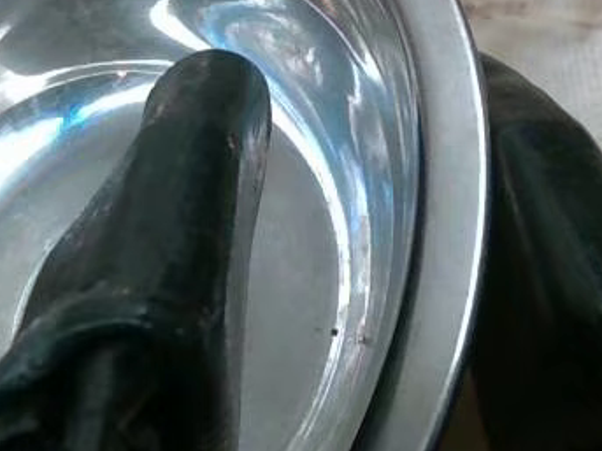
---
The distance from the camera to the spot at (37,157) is 6.0 inches.
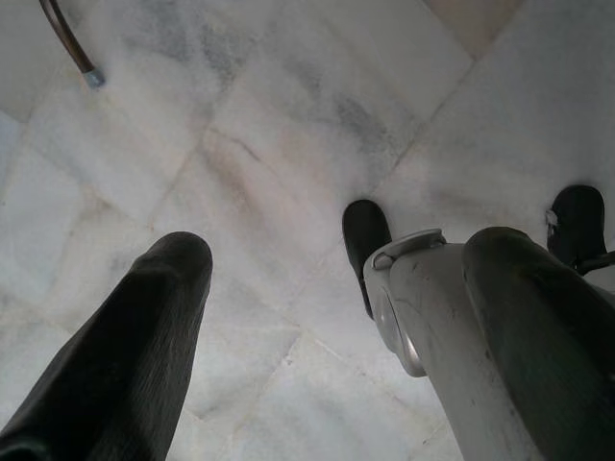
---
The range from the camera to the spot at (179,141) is 23.1 inches.
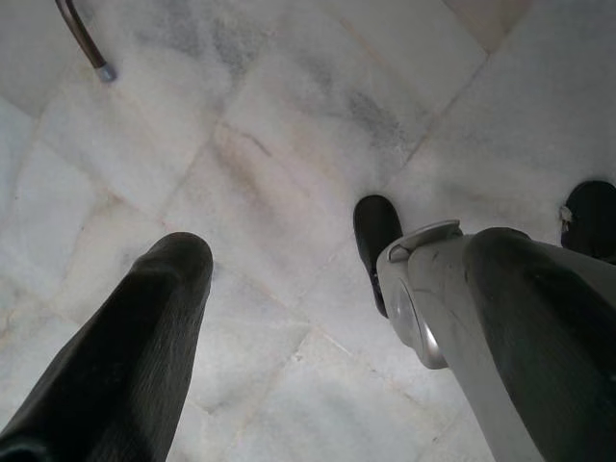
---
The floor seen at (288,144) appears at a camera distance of 22.6 inches.
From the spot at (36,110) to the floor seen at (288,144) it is 15.9 inches.
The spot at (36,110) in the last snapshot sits 24.0 inches from the camera.
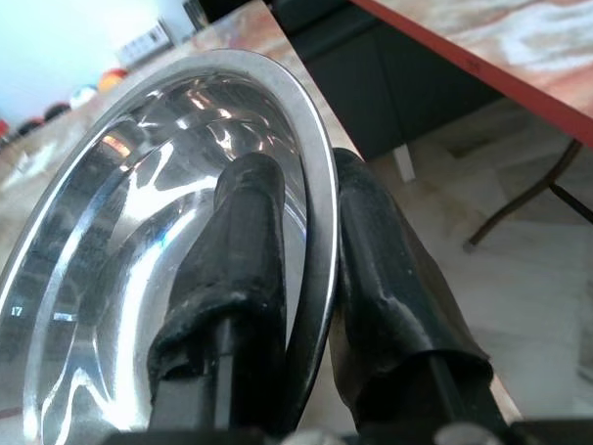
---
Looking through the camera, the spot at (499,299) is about 33.9 inches away.
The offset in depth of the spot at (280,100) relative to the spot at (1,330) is -2.2 inches.
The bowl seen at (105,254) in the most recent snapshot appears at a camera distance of 6.6 inches.
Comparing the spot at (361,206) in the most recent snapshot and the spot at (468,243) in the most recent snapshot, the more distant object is the spot at (468,243) in the most recent snapshot.
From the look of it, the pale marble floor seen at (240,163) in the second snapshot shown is 22.9 inches from the camera.
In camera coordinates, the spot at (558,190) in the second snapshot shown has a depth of 21.4 inches.
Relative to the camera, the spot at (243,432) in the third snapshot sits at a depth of 25.3 inches.
